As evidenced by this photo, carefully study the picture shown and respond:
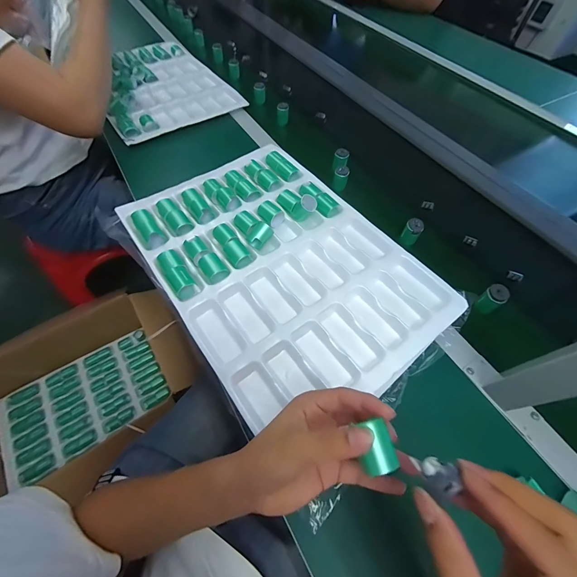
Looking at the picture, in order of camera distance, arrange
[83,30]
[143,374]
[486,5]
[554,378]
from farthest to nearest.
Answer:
1. [486,5]
2. [143,374]
3. [83,30]
4. [554,378]

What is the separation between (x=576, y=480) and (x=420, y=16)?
5.325ft

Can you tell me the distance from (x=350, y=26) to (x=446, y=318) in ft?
5.658

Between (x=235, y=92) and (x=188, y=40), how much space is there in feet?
1.544

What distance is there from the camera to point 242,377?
0.342 m

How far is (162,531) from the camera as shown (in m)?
0.282

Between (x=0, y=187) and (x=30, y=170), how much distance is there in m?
0.070

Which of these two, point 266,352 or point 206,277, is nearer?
point 266,352

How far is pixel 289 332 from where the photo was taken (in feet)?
1.185

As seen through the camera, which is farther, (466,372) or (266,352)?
(466,372)

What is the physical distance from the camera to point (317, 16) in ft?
4.681

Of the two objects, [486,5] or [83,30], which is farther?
[486,5]

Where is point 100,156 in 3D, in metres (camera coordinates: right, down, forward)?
(-0.496, -0.349, 0.751)

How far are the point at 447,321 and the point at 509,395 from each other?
0.375 feet

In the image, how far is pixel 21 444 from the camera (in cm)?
78.1

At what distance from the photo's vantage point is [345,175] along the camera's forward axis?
57.6 centimetres

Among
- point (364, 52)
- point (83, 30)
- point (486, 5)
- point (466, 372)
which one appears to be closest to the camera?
point (466, 372)

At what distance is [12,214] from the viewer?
2.185ft

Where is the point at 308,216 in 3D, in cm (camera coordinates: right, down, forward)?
(3.3, -11.9, 46.7)

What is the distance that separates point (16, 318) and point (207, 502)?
5.469 feet

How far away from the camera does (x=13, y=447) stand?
0.772 meters

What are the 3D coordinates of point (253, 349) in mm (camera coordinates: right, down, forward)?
(-43, 75, 350)

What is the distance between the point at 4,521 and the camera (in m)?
0.268
